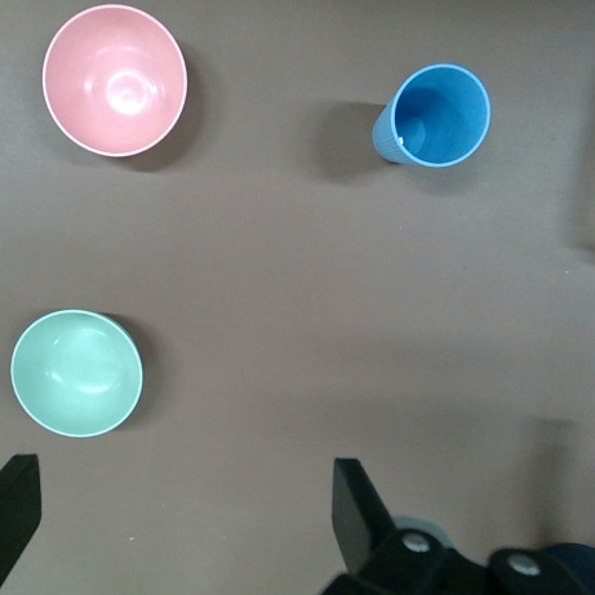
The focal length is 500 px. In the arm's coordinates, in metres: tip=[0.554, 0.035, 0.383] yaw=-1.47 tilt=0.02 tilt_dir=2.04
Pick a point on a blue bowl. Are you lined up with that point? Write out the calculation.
Blue bowl: at (75, 362)
Where the gripper would land: (218, 298)
Error right in the image ~ -0.160 m
Error up in the image ~ -0.069 m
Image right, in the arm's axes = (cos(yaw), sin(yaw)) = (cos(-1.47), sin(-1.47)) = (0.101, -0.995)
Image up, in the arm's axes = (-sin(yaw), cos(yaw)) = (0.995, 0.101)
Move = error right * image right + error up * image up = -0.160 * (0.101, -0.995) + (-0.069) * (0.995, 0.101) = (-0.085, 0.152) m
Goal = tip + move = (0.554, 0.035) + (-0.085, 0.152) = (0.469, 0.187) m
Distance to move = sqrt((-0.085)**2 + 0.152**2) = 0.174 m
Lined up (within 0.02 m)? 0.174 >= 0.02, so no
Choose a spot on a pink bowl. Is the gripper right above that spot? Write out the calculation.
Pink bowl: at (112, 66)
Where the gripper would land: (218, 298)
Error right in the image ~ -0.103 m
Error up in the image ~ 0.239 m
Image right, in the arm's axes = (cos(yaw), sin(yaw)) = (cos(-1.47), sin(-1.47)) = (0.101, -0.995)
Image up, in the arm's axes = (-sin(yaw), cos(yaw)) = (0.995, 0.101)
Move = error right * image right + error up * image up = -0.103 * (0.101, -0.995) + 0.239 * (0.995, 0.101) = (0.227, 0.127) m
Goal = tip + move = (0.554, 0.035) + (0.227, 0.127) = (0.781, 0.162) m
Distance to move = sqrt(0.227**2 + 0.127**2) = 0.260 m
Lined up (within 0.02 m)? 0.260 >= 0.02, so no
